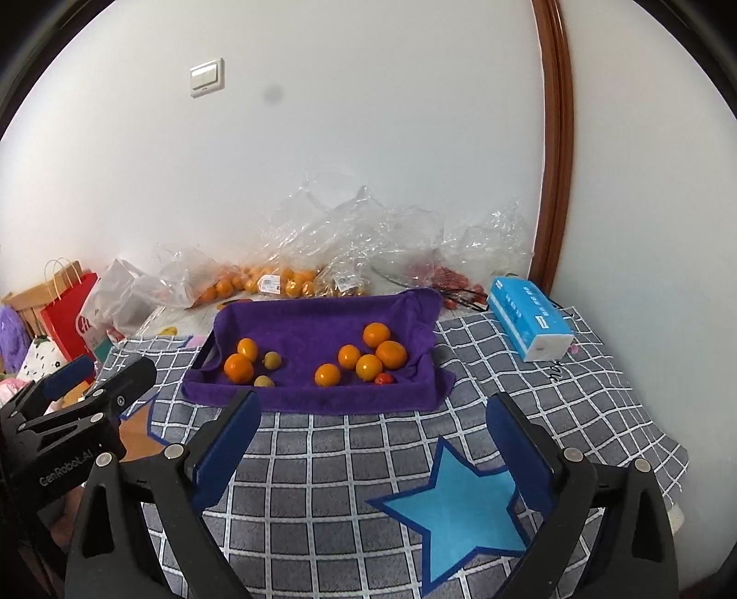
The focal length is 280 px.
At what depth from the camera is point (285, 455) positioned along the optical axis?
27.6 cm

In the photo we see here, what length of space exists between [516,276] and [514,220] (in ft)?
0.564

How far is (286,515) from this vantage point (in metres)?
0.212

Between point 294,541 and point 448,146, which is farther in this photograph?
point 448,146

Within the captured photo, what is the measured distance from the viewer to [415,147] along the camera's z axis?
20.35 inches

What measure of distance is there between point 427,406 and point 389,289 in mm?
270

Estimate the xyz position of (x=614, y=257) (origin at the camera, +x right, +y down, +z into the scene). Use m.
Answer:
(0.477, -0.113, 0.403)

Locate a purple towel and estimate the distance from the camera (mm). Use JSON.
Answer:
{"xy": [317, 323], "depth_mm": 480}

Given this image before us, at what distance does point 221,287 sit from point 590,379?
71.6cm

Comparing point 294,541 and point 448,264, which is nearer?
point 294,541

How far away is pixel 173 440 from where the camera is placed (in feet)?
0.878

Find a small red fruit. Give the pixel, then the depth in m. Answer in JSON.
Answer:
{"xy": [383, 378], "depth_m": 0.345}

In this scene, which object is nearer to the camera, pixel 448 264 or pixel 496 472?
pixel 496 472

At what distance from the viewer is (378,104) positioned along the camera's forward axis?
1.523 ft

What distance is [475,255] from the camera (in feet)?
1.832

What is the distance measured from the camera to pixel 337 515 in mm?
215

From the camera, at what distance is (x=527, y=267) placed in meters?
0.654

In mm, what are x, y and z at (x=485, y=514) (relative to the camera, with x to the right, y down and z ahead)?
(108, 193, 207)

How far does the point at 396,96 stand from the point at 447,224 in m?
0.313
